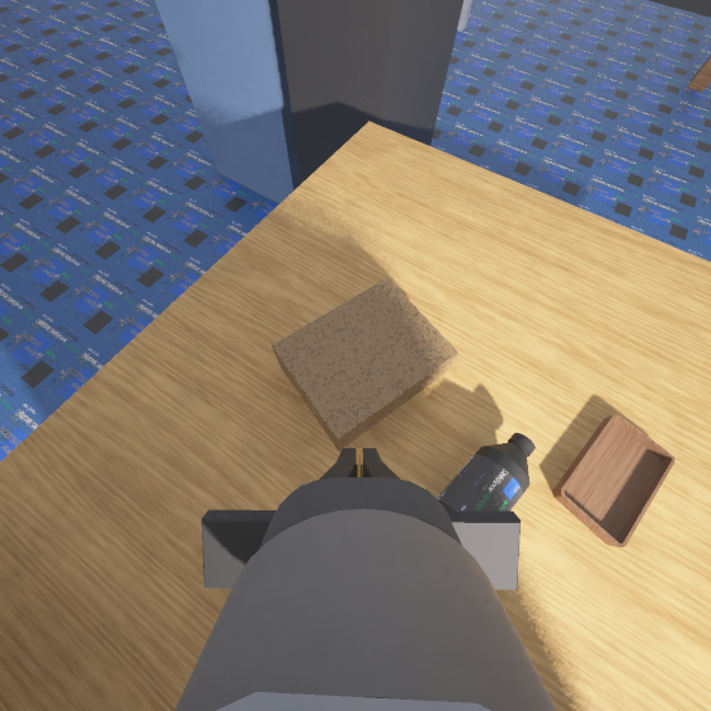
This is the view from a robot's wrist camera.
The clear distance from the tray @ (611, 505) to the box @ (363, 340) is 20.4 cm.
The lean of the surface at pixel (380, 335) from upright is 90 deg.
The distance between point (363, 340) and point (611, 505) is 38.3 cm.
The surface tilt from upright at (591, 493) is 90 deg.
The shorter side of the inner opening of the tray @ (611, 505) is 8.0 cm.
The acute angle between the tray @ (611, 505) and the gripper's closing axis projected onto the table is 44 deg.
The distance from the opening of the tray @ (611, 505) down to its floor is 1.6 cm.
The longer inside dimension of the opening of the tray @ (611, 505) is 14.5 cm.
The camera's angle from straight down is 26 deg.
